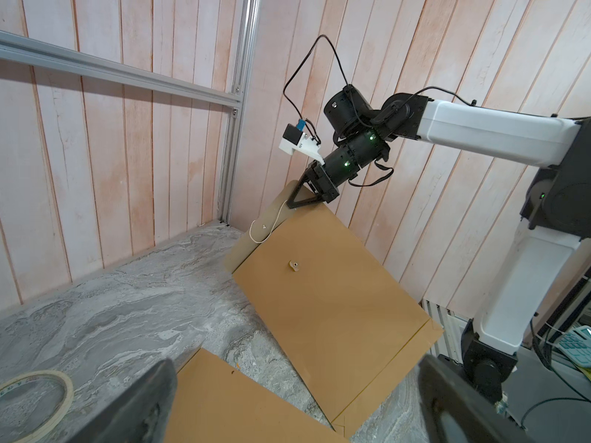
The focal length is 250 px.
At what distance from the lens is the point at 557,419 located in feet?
1.582

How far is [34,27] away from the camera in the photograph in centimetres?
36.6

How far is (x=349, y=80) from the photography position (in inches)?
27.04

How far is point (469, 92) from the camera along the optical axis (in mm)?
605

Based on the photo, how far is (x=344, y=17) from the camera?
65.6 cm

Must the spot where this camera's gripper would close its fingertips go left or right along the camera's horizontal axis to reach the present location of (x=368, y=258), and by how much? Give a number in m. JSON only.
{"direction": "right", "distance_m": 0.126}

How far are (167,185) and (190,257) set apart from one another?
18.7 centimetres

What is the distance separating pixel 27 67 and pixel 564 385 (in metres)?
1.186

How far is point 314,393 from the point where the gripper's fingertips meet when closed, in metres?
0.374

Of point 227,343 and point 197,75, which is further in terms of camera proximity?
point 197,75

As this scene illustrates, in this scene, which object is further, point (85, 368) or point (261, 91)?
point (261, 91)

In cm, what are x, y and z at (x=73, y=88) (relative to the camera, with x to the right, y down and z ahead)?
(-37.6, -21.1, 42.5)

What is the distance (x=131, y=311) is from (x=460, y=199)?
2.620 ft

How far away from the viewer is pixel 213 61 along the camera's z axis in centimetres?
66.9

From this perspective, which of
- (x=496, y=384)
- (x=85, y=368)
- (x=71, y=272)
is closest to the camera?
(x=85, y=368)

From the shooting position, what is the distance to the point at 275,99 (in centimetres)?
76.2

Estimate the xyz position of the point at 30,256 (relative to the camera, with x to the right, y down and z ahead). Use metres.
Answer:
(-0.465, 0.057, 0.433)

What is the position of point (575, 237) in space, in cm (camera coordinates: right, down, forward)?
(38.5, 2.1, 34.0)

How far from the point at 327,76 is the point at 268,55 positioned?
0.189m

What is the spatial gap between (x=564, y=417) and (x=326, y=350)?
52.5 cm

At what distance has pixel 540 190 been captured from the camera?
367 mm

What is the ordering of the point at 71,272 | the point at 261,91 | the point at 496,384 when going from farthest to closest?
1. the point at 261,91
2. the point at 71,272
3. the point at 496,384

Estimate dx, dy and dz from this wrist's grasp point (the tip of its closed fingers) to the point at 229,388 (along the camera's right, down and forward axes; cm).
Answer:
(-10.1, 18.6, 27.8)

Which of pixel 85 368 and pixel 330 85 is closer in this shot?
pixel 85 368

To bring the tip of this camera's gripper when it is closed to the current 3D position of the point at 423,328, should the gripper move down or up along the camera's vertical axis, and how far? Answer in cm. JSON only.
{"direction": "down", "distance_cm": 10.2}

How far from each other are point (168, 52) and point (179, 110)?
11.4 centimetres

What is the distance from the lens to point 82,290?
1.544 ft
